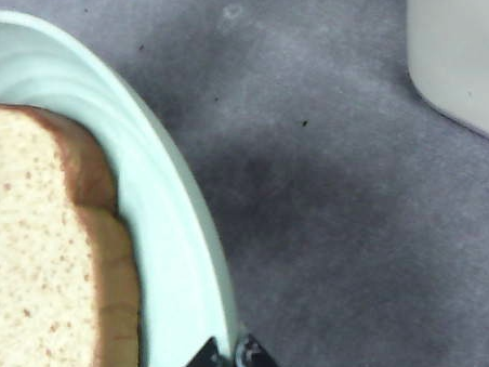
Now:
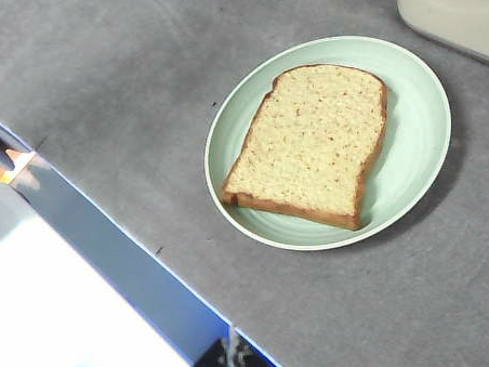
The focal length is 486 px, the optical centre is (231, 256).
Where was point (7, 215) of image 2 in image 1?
out of view
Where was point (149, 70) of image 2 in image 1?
hidden
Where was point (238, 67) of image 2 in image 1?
hidden
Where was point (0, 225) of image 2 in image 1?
out of view
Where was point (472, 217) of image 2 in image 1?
out of view
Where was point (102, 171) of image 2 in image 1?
out of view
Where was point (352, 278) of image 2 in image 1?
out of view
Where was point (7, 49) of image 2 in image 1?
out of view
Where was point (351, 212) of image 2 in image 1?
out of view
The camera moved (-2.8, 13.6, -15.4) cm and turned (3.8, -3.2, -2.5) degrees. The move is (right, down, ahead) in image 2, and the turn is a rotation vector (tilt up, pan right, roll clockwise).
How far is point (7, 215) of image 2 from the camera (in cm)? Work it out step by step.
Same point in image 1: out of view, so can't triangulate
Depth by eye ≈ 52.5 cm
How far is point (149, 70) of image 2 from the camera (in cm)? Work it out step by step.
Same point in image 1: hidden, so can't triangulate
Depth by eye ≈ 53.3 cm
